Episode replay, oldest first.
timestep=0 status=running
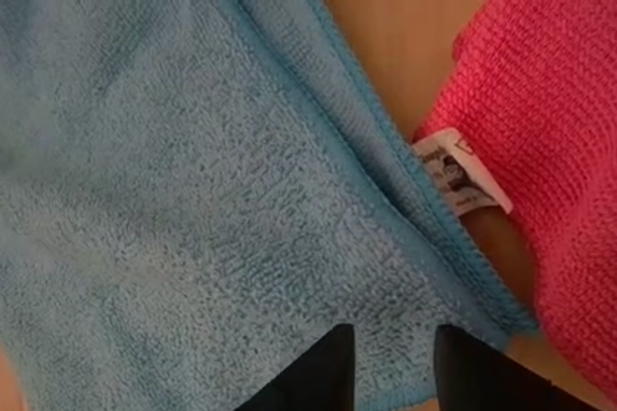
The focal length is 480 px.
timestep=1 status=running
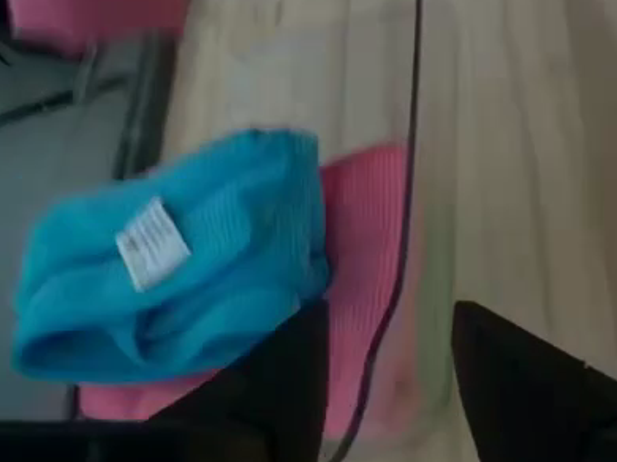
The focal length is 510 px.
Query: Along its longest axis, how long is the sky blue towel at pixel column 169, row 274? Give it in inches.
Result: 4.0 in
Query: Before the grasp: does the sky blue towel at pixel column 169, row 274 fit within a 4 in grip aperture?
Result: Yes
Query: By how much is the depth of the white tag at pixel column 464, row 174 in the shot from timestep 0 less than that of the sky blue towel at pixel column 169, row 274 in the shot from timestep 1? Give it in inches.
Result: 1.3 in
